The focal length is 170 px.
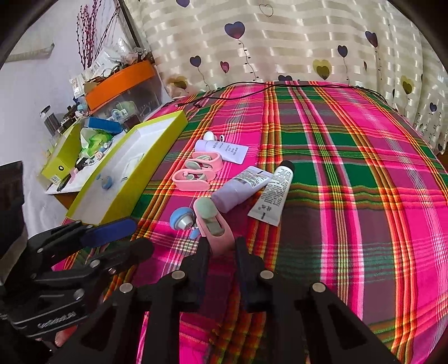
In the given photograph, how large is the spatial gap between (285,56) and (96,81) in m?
0.641

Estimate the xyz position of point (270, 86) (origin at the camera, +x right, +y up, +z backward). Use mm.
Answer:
(142, 322, -414)

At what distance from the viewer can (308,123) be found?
0.235 meters

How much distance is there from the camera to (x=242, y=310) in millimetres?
104

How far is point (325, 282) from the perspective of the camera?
0.324 ft

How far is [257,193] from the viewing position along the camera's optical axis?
0.169 metres

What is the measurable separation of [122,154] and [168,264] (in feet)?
1.018

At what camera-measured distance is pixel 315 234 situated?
12.6 centimetres

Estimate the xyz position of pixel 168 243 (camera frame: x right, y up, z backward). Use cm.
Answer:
(-5.3, -4.6, -16.0)

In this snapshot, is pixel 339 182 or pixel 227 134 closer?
pixel 339 182

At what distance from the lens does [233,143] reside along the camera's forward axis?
0.247 meters

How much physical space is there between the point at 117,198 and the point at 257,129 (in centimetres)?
22.6

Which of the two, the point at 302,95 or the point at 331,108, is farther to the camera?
the point at 302,95

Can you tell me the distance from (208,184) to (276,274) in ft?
0.413

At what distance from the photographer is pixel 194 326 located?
4.02 inches

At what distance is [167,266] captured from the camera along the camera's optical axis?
14.4cm

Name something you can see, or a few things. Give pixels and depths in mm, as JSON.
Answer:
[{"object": "orange-lidded box", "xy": [120, 81], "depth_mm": 396}, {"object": "pink clip", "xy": [212, 224], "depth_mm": 127}]

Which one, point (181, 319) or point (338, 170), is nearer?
point (181, 319)
